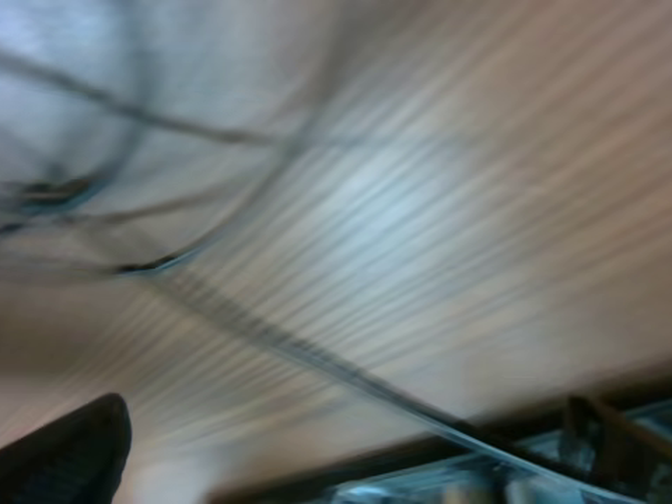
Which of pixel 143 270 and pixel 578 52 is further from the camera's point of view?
pixel 143 270

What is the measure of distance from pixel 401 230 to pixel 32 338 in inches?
7.52

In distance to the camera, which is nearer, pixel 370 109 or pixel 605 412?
pixel 605 412

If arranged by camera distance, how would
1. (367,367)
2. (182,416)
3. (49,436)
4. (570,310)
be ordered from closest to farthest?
1. (49,436)
2. (570,310)
3. (367,367)
4. (182,416)

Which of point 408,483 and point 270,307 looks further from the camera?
point 408,483

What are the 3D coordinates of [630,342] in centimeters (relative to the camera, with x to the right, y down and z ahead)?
(14.0, 4.3, 20.8)

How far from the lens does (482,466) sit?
12.97 inches

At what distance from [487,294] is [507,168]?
0.219 ft

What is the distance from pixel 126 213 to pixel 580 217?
15.1 cm

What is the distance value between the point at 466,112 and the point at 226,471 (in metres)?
0.40

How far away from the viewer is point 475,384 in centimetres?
25.0

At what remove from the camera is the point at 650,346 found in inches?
8.31

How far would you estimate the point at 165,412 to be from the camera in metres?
0.30

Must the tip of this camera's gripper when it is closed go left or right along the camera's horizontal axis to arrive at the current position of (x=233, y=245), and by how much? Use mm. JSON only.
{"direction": "left", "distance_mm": 40}

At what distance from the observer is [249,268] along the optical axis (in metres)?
0.17

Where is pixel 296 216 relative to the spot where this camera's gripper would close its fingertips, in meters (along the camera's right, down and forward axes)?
(-0.016, -0.046, 0.057)

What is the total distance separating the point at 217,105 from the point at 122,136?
3.1 cm

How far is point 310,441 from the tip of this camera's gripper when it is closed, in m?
0.27

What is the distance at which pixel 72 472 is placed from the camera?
77 millimetres

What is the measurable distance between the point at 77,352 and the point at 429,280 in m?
0.18

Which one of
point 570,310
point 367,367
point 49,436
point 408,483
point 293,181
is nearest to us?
point 49,436

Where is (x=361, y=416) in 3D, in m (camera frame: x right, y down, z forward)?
(0.017, 0.107, 0.294)

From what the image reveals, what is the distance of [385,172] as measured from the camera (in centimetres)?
13.6

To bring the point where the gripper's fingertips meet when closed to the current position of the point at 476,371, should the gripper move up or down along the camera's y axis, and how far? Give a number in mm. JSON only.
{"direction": "down", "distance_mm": 29}

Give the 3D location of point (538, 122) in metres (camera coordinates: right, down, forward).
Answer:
(0.055, -0.035, 0.120)

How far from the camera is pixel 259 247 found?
0.17m

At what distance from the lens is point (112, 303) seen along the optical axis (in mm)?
198
